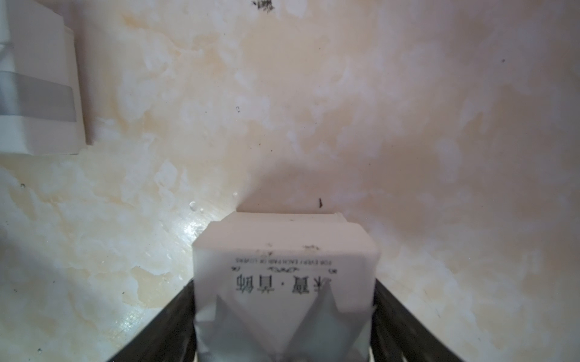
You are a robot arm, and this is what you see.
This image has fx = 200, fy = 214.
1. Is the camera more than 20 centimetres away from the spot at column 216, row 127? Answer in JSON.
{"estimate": false}
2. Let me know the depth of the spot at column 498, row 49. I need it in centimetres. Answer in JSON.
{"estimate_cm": 11.4}
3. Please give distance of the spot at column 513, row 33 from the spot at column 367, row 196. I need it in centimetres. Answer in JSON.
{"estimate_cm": 11.6}
